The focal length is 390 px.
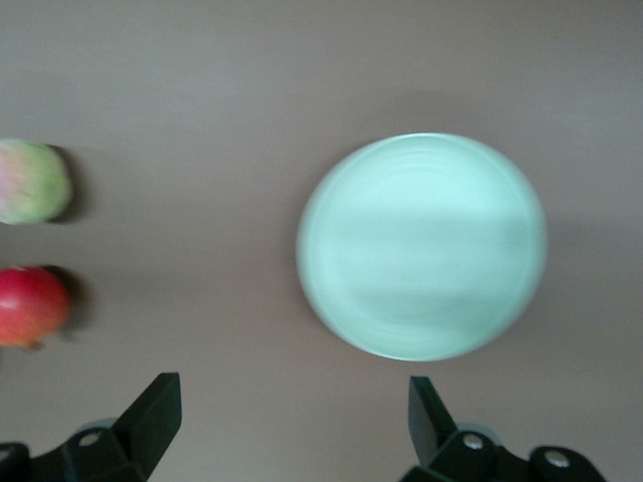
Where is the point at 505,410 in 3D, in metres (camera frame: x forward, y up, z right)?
(0.428, -0.186, 0.202)

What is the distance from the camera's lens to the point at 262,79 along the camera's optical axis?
370mm

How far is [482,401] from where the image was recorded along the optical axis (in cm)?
42.7

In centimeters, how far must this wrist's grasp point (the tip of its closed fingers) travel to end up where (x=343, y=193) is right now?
23.8

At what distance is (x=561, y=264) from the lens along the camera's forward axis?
0.39 metres

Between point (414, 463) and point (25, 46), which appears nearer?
point (25, 46)

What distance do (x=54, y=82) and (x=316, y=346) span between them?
1.236ft

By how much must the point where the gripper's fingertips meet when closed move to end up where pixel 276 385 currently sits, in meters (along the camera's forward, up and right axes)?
(0.272, -0.101, -0.042)

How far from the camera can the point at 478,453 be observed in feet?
0.33

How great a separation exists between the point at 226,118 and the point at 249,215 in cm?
9.7

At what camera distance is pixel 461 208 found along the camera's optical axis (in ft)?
1.25

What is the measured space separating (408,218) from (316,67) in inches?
6.63

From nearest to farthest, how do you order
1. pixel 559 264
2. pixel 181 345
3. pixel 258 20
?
pixel 258 20 → pixel 559 264 → pixel 181 345

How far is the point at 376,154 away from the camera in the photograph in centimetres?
36.2

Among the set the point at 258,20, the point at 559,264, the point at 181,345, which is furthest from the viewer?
the point at 181,345

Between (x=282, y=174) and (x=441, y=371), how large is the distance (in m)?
0.27

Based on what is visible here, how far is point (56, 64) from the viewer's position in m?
0.38

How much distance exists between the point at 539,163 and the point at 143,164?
0.39 m

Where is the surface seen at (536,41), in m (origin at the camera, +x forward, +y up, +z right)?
(0.352, 0.184, 0.194)

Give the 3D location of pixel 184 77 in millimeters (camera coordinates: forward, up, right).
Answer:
(372, 159, -135)

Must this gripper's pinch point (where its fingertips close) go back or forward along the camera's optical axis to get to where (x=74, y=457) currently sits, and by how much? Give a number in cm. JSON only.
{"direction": "back", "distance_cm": 6.5}

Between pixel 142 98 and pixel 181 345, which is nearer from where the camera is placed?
pixel 142 98

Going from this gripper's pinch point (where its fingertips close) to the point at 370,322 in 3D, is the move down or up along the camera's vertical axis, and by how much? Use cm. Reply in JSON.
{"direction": "down", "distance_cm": 2.4}

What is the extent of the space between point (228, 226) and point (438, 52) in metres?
0.26

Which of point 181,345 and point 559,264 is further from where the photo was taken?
point 181,345

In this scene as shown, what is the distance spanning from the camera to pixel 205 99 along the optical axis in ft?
1.23

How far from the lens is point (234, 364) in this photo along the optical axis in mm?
434
